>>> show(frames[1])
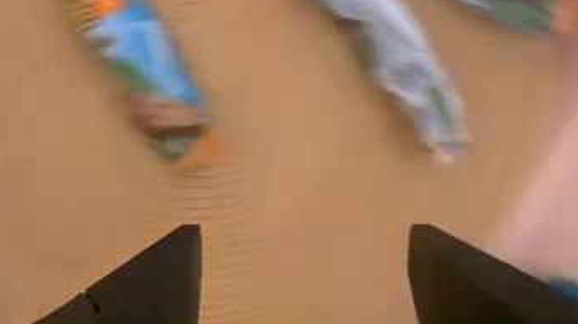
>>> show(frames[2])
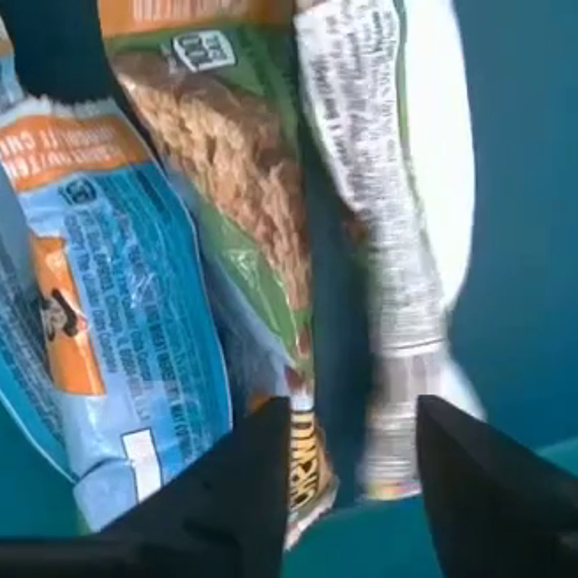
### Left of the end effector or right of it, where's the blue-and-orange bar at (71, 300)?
Left.

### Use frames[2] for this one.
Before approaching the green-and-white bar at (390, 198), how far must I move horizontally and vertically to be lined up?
0.7 cm to the right, 3.9 cm up.

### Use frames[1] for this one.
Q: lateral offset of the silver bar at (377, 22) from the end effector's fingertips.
4.7 cm to the right.

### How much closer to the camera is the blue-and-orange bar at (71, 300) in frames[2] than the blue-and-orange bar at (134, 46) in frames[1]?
15.5 cm.

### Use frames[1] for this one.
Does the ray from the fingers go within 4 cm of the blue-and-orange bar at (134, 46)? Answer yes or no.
No.

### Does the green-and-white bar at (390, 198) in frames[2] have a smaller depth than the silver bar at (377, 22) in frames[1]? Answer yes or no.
Yes.

